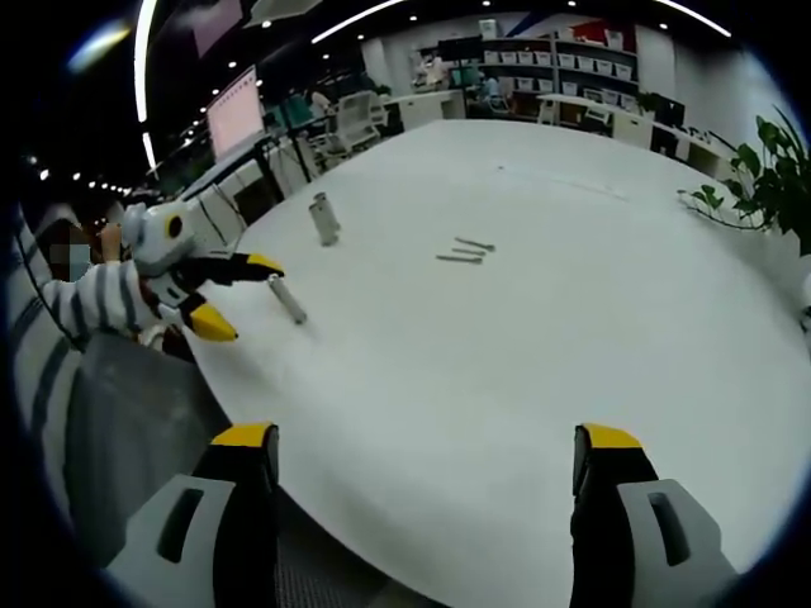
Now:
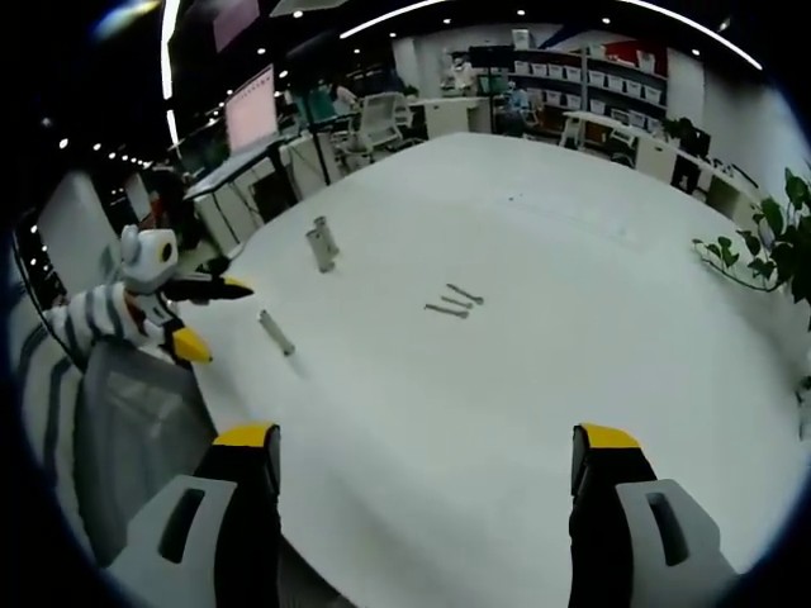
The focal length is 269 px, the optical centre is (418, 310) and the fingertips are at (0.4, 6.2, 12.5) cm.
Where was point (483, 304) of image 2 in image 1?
[494, 251]
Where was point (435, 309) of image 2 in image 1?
[446, 259]
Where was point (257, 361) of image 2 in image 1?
[267, 335]
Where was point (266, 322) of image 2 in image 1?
[278, 289]
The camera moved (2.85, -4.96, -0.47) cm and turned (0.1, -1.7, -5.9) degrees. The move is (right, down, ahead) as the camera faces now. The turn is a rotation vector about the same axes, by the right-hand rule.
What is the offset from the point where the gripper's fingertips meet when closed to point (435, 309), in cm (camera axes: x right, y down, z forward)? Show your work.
Same point in image 1: (446, 259)
Lens distortion: small
Corrected for the turn = (446, 259) rotated by (-0.1, 1.7, 5.9) degrees = (459, 263)
Shift in y = 263 − 309 = -46 px
Pixels from centre = 263 − 310 = -47 px
Depth = (focal length × move down − pixels from centre × move ahead) / shift = (269 × (-4.96) − (-47) × (-0.47)) / (-46) = (-1334.24 − 22.09) / (-46) = -1356.33 / (-46) = 29.5 cm
Right of the camera = (x − centre x) × depth / focal length = (435 − 418) × 29.5 / 269 = 1.9 cm
Down from the camera = (y − centre y) × depth / focal length = (309 − 310) × 29.5 / 269 = -0.1 cm
Offset = (right, down, depth) − fingertips = (1.9, -0.1, 29.5) − (0.4, 6.2, 12.5) = (1.5, -6.3, 17.0) cm
Would closing now pinch that exact spot? no
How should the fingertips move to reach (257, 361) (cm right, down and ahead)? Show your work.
Same point in image 1: (267, 335)
Lens distortion: too large to triangulate
Estimated depth ≈ 28.1 cm
Right of the camera ≈ -19.5 cm
Down from the camera ≈ 6.3 cm
Offset = (right, down, depth) − fingertips = (-19.5, 6.3, 28.1) − (0.4, 6.2, 12.5) = (-19.9, 0.1, 15.6) cm
Would closing now pinch that exact spot? no
